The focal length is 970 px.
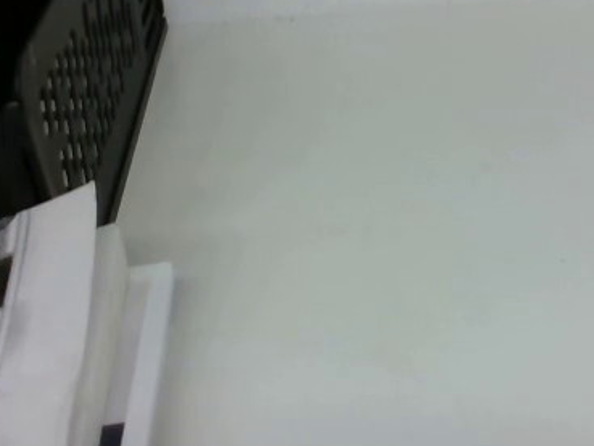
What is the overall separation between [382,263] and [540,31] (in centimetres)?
21.5

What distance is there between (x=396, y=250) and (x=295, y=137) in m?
0.102

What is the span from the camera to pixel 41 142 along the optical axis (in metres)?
0.347

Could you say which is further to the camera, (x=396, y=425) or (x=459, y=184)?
(x=459, y=184)

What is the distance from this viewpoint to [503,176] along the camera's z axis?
43.3 centimetres

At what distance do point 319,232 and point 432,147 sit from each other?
80mm

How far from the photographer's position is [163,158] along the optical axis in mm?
469

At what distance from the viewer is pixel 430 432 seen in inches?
12.49

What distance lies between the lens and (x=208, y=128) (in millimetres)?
488

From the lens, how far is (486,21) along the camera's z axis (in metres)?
0.554

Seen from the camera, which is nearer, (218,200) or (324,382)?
(324,382)

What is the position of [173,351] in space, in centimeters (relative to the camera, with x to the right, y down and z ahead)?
(-4.6, 4.8, 35.9)

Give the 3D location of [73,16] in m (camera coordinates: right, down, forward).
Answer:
(-0.089, -0.082, 0.402)

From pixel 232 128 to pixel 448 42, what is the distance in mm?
135

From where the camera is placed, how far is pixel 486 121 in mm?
471

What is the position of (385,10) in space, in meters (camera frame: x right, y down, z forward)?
(0.051, -0.123, 0.577)

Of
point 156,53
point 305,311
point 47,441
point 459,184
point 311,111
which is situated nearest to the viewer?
point 47,441

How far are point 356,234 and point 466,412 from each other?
0.109 metres

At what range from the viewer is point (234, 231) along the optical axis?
41.8cm

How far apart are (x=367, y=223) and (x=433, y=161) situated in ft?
0.177

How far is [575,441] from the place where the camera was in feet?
1.013

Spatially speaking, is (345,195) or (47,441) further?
(345,195)

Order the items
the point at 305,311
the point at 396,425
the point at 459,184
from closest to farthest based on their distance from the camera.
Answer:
the point at 396,425 → the point at 305,311 → the point at 459,184
